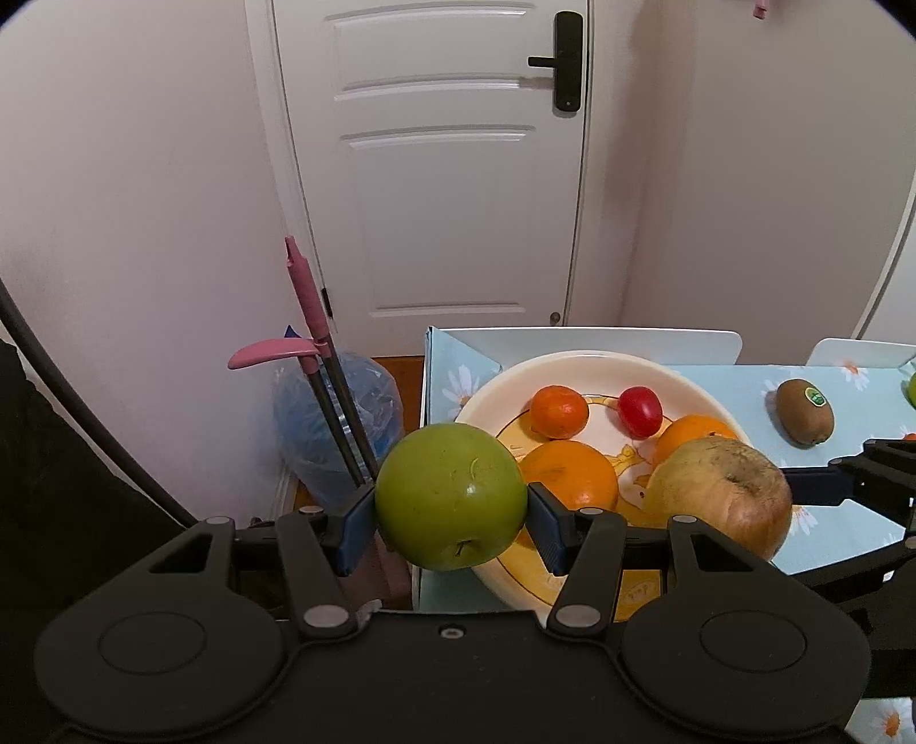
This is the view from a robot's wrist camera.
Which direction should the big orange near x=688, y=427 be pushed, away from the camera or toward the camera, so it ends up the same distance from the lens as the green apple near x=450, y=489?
toward the camera

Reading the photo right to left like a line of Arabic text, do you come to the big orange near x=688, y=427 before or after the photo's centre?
before

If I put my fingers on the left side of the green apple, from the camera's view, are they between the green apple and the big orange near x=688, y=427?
no

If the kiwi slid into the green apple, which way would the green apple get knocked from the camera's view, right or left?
left

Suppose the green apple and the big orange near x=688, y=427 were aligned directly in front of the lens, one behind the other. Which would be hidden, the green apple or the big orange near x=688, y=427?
the big orange

